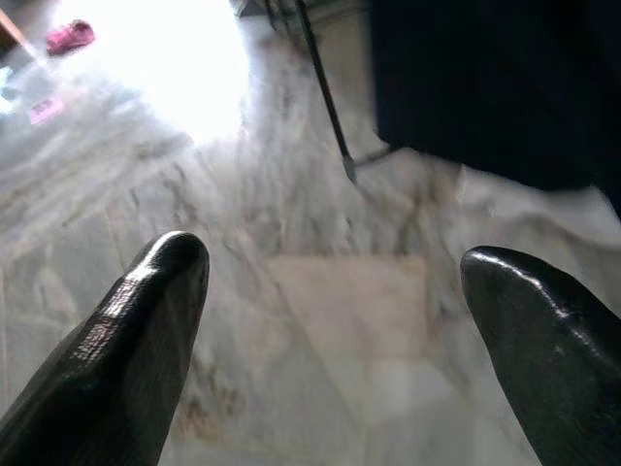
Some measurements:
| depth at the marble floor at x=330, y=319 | 79.6 cm |
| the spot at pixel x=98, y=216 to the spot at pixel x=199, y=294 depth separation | 96.6 cm |
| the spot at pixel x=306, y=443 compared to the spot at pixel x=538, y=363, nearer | The spot at pixel x=538, y=363 |
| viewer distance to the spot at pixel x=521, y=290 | 7.7 cm |
